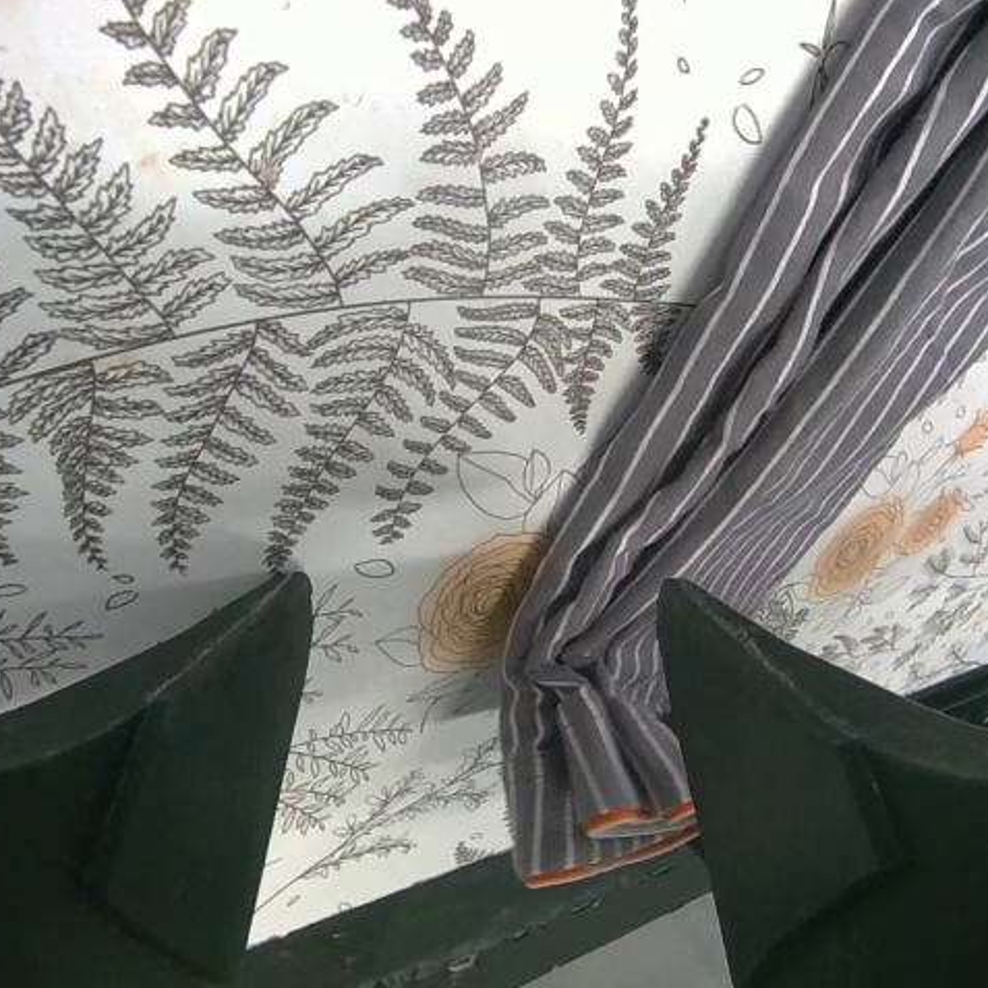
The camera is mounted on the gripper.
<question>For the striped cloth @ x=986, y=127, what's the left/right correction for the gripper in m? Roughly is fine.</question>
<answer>right: 0.10 m</answer>
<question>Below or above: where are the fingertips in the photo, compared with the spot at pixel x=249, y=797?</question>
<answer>above</answer>
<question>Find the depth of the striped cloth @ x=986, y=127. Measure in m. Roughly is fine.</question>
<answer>approx. 0.15 m</answer>
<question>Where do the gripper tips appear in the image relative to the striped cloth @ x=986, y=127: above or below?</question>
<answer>below</answer>
